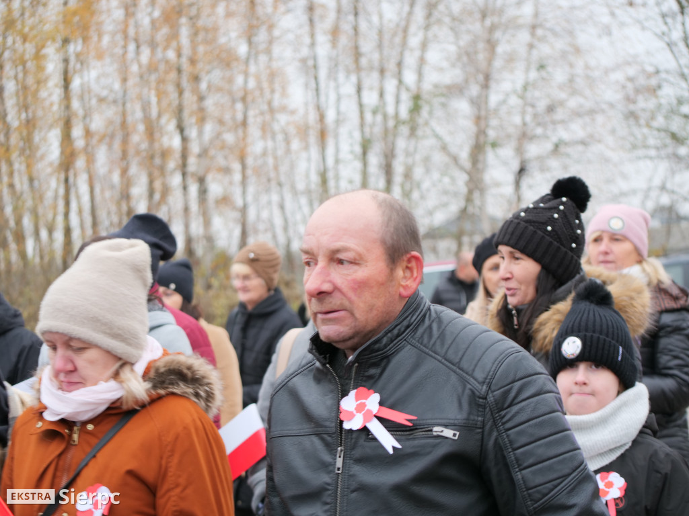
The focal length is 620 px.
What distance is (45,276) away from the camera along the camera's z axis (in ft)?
29.5

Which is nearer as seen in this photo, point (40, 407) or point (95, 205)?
point (40, 407)

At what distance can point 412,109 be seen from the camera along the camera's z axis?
47.6 feet

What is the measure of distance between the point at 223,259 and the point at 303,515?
48.3 ft

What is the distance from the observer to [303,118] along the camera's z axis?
1736 cm

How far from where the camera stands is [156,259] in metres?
3.46

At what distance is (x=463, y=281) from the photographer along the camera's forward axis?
7.67m

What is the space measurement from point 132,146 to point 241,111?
3.01m

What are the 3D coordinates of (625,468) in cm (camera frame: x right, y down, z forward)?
(105, 79, 233)

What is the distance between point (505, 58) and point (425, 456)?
43.2ft

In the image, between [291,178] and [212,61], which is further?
[291,178]

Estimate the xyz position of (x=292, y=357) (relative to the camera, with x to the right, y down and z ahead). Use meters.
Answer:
(-0.26, 0.50, 3.13)

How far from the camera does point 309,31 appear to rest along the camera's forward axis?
1484 cm

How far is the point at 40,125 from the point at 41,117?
0.17 metres

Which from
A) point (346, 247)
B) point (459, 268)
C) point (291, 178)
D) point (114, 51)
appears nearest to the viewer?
point (346, 247)

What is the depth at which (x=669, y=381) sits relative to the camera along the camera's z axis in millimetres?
3004

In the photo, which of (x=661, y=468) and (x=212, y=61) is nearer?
(x=661, y=468)

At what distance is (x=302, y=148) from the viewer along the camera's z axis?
1827 cm

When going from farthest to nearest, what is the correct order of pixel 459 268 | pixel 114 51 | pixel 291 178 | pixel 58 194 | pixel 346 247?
pixel 291 178, pixel 114 51, pixel 58 194, pixel 459 268, pixel 346 247

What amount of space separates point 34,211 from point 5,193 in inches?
27.5

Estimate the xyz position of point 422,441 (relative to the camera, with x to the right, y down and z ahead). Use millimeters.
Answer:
(197, 460, 1562)

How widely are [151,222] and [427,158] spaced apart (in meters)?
13.8

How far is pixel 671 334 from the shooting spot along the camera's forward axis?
10.3ft
